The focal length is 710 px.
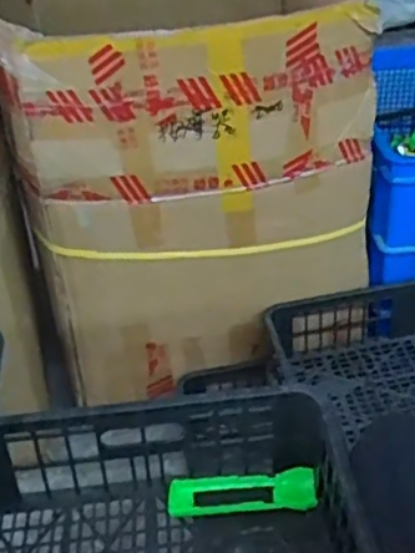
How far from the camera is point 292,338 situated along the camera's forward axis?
1.364 metres

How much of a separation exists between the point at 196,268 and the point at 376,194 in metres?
0.375

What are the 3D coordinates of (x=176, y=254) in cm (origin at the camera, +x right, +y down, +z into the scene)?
(-5.3, -3.8, 121.6)

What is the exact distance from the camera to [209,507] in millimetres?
817

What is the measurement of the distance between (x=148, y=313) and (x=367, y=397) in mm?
436

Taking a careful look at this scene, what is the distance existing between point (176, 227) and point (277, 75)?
0.979ft

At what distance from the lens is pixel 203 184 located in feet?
3.706

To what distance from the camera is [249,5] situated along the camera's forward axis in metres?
1.613

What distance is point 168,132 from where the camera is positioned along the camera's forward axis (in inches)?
42.29

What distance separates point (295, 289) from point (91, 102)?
52.3cm

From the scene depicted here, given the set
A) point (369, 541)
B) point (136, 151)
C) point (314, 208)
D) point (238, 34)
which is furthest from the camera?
point (314, 208)

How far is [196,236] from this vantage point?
119.1cm

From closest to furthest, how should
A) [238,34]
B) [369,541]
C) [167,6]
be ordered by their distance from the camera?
[369,541] < [238,34] < [167,6]

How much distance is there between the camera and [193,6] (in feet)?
5.357

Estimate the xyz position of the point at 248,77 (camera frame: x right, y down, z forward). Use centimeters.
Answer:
(6.1, -29.5, 103.7)

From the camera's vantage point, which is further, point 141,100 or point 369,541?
point 141,100

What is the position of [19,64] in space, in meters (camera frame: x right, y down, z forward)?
(-0.269, -0.305, 1.026)

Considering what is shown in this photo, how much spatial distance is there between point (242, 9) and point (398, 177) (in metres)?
0.625

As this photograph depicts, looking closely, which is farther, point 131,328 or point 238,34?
point 131,328

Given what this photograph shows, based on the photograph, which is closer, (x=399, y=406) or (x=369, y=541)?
(x=369, y=541)

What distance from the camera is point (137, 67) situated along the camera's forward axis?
1.013 meters

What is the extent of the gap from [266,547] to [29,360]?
0.689 m

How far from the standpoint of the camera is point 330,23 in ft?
3.395
